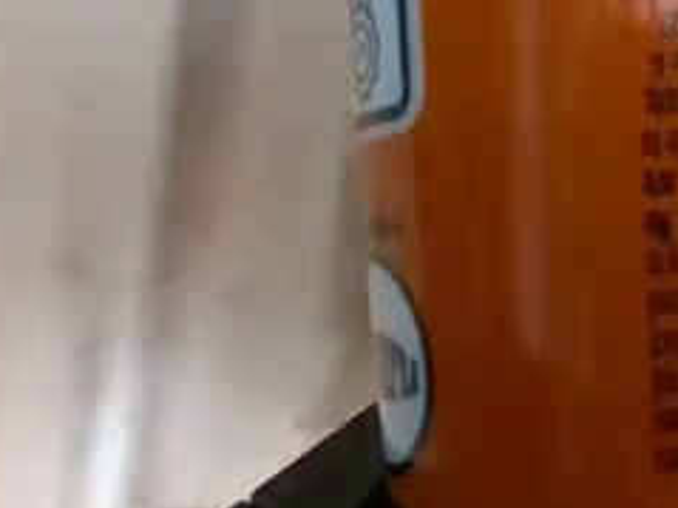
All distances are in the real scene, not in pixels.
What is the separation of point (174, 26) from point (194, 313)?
71mm

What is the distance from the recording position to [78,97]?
0.778 ft

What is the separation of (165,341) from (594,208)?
196 millimetres

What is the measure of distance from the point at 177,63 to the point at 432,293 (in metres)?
0.183

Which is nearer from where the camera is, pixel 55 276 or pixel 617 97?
pixel 617 97

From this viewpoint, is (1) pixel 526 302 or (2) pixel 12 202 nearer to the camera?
(1) pixel 526 302

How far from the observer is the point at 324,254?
0.813 ft

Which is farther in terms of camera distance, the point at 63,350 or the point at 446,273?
the point at 63,350

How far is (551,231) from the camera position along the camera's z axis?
61mm

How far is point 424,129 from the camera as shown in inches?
2.64

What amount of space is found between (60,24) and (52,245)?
5.2 cm

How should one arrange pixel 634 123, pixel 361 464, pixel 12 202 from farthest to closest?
pixel 12 202
pixel 361 464
pixel 634 123

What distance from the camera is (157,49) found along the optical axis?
23.7 cm

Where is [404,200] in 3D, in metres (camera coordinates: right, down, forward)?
(0.005, -0.004, 0.069)

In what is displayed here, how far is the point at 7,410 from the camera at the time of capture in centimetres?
24.3

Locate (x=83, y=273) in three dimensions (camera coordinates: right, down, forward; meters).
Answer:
(-0.059, 0.005, 0.241)

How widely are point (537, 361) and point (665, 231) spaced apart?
0.012m

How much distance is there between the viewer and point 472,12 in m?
0.063

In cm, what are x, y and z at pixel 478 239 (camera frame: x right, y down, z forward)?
(1.0, -0.1, 6.4)

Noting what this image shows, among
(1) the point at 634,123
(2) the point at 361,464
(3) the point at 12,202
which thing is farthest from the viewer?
(3) the point at 12,202

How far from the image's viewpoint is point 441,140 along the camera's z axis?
66mm

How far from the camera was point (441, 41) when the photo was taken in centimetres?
6.5

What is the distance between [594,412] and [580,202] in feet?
0.047
